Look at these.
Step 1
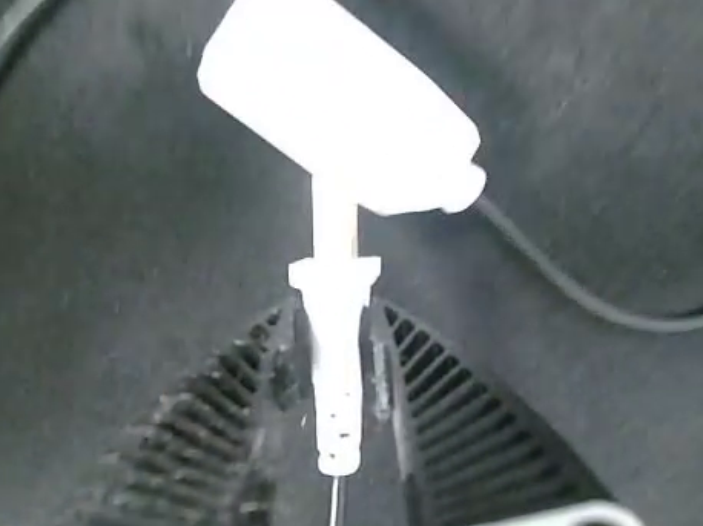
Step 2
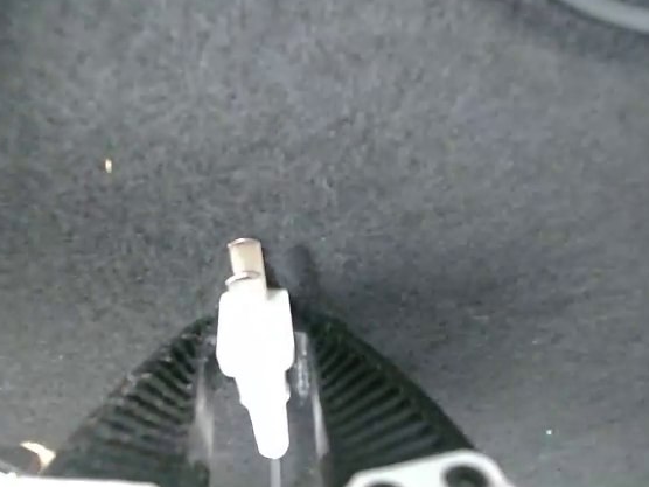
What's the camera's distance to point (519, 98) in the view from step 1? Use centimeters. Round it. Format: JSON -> {"value_cm": 14}
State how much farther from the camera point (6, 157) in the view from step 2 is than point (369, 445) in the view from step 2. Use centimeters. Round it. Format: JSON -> {"value_cm": 3}
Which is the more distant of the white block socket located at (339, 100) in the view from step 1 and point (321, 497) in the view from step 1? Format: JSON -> {"value": "point (321, 497) in the view from step 1"}
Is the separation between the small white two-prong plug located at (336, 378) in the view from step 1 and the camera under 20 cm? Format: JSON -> {"value": true}
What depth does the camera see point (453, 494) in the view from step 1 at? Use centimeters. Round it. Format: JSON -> {"value_cm": 9}
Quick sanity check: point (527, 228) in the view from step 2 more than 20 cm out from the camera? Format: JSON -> {"value": false}
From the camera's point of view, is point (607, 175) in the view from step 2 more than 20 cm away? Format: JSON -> {"value": false}
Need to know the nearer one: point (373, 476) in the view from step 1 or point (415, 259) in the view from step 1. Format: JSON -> {"value": "point (415, 259) in the view from step 1"}
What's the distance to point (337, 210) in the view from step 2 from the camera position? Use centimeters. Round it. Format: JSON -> {"value_cm": 13}
